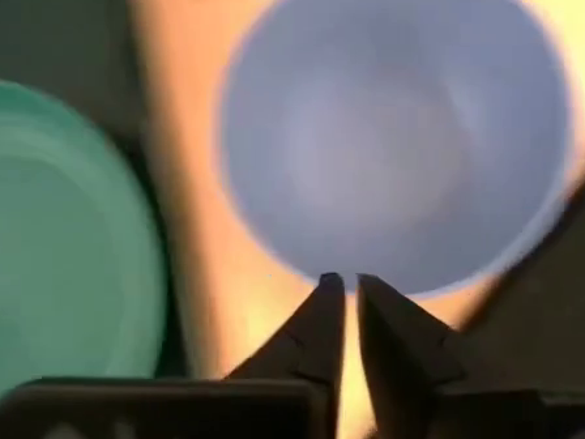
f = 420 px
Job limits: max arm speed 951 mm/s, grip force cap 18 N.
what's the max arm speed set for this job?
951 mm/s
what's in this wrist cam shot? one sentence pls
A blurry close-up of a blue bowl-like dish and part of a green round dish, with dark gripper fingers at the bottom edge.
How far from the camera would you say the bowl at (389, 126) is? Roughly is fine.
About 25 centimeters
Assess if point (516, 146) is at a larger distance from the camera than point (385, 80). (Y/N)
N
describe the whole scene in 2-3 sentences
A blue, round dish sits on a light orange-tan surface in the upper part of the view, and a green round dish is cut off by the left edge. The dark gripper comes in from the bottom with its finger tips near the blue dish. The image is blurry, with dark areas at the top left and on the right.
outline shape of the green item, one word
Round
